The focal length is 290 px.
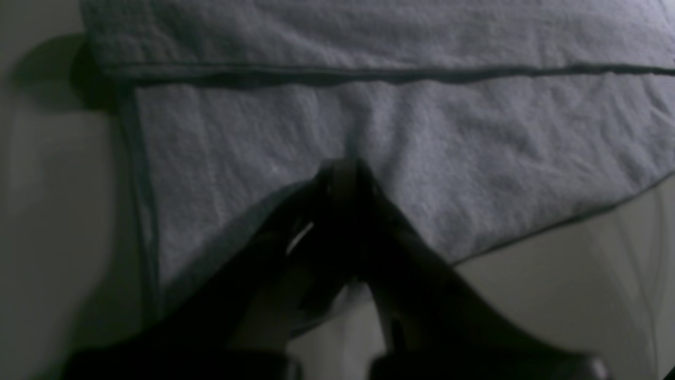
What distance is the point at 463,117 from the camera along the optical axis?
0.153m

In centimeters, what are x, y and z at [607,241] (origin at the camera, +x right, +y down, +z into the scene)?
(14.8, 2.7, 15.8)

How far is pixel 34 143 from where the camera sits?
96 mm

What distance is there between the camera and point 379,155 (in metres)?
0.127

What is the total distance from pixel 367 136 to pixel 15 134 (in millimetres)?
127

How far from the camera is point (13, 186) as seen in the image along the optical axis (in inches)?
3.61

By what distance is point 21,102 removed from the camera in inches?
3.82

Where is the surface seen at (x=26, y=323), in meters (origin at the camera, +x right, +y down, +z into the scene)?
(-0.099, 0.041, 0.087)

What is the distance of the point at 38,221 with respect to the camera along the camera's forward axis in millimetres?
92

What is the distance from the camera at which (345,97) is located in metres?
0.132

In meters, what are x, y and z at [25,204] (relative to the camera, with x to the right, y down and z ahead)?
(-0.105, 0.004, 0.092)

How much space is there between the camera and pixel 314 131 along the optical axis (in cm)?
12.3

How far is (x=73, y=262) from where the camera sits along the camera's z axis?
9.3 cm
